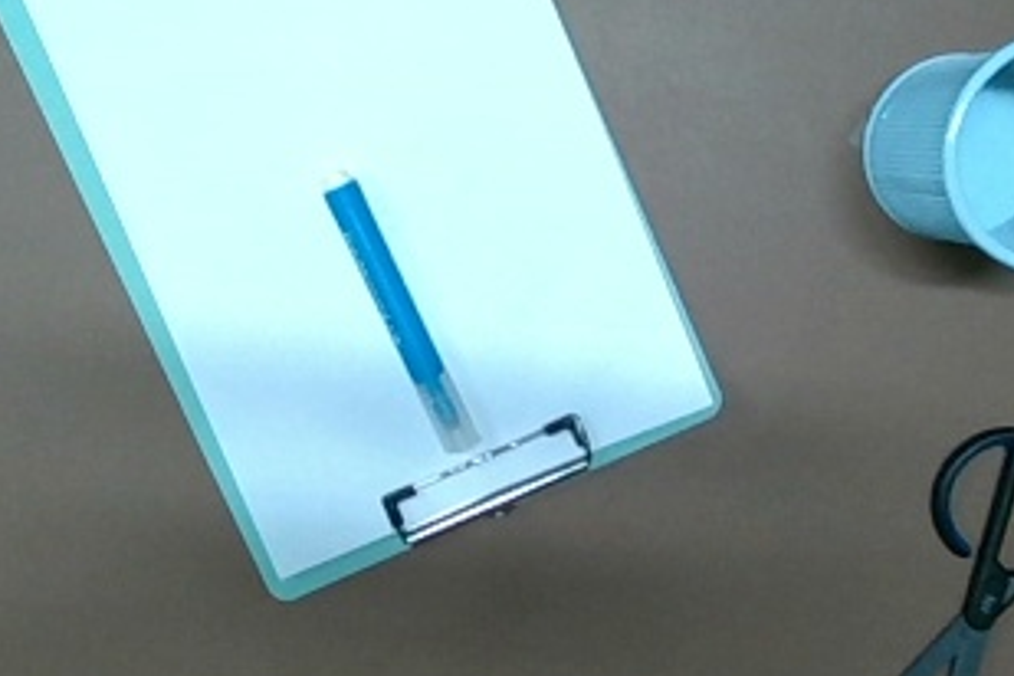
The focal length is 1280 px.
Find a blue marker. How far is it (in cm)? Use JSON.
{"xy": [346, 198], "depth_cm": 54.8}
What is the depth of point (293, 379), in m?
0.565
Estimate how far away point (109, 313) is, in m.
0.564
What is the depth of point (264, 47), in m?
0.551
